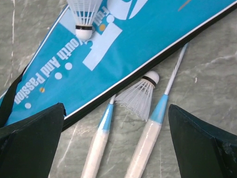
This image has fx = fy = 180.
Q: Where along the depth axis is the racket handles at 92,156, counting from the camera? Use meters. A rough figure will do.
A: ~0.31 meters
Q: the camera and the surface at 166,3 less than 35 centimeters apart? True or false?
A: true
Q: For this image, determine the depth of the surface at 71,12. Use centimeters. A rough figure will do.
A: ~28 centimeters
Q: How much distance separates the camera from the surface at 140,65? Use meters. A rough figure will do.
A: ~0.29 meters
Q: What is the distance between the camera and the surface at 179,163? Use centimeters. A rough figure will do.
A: ~12 centimeters
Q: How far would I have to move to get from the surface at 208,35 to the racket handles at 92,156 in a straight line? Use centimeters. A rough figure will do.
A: ~29 centimeters
